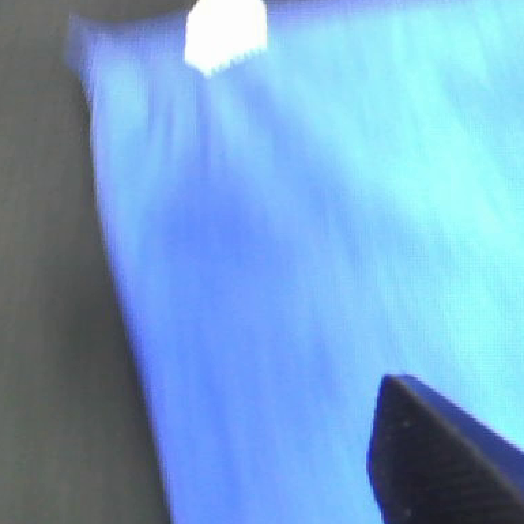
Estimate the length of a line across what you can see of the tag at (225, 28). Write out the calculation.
Actual size ≈ 3.3 cm
Endpoints: (193, 5), (258, 53)
Size in the image = √((258 − 193)² + (53 − 5)²) = 81 px
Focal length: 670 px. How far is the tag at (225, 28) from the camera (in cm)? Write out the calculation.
Distance from the camera = focal length × actual size ÷ size in the image = 670 × 3.3 ÷ 81 = 27.3 cm
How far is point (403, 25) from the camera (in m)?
0.274
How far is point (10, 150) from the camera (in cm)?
26.9
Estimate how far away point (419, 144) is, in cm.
26.9
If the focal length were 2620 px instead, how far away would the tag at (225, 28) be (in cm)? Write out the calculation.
Distance from the camera = focal length × actual size ÷ size in the image = 2620 × 3.3 ÷ 81 = 106.7 cm
